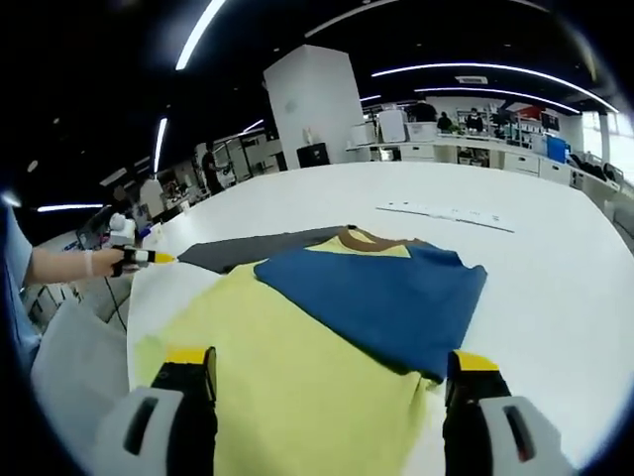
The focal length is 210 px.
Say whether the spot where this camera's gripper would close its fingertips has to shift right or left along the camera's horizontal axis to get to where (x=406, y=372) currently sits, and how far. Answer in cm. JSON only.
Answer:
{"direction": "right", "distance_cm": 5.0}

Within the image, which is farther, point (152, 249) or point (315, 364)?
point (152, 249)

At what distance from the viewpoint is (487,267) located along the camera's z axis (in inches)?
8.37

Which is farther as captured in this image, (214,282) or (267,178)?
(267,178)

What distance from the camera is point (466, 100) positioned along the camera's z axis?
347.4 centimetres

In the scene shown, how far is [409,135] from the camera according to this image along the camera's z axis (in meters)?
1.819

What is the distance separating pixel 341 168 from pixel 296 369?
3.318 feet

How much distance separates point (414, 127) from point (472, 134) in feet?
10.645

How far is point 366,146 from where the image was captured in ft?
7.118

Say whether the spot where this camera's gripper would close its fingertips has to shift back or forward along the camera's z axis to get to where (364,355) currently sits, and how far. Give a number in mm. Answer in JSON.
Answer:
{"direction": "forward", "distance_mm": 37}

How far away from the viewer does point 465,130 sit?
3418 millimetres

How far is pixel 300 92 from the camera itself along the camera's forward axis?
2.205 metres

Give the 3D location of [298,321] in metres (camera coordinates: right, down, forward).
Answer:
(-0.031, 0.073, 0.215)

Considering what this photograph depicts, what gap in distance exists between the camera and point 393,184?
580 millimetres

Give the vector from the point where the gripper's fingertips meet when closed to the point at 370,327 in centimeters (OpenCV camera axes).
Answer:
(2.8, 1.3, 5.4)

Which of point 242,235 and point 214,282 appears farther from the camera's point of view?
point 242,235

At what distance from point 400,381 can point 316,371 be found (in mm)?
72

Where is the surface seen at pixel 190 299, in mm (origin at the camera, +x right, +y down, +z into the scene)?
(-233, 79, 294)

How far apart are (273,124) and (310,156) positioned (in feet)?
3.831

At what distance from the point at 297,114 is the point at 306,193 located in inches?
95.80

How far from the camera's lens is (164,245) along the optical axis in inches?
25.34

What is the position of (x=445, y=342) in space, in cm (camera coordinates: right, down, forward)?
(9.7, 7.4, 14.2)

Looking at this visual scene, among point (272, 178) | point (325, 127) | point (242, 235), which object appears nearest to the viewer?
point (242, 235)

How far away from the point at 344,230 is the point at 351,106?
301.2cm

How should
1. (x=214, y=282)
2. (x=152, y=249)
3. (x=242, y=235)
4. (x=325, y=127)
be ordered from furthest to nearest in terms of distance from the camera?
(x=325, y=127) → (x=152, y=249) → (x=242, y=235) → (x=214, y=282)

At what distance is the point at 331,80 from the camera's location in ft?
7.197

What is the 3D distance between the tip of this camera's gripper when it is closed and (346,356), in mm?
54
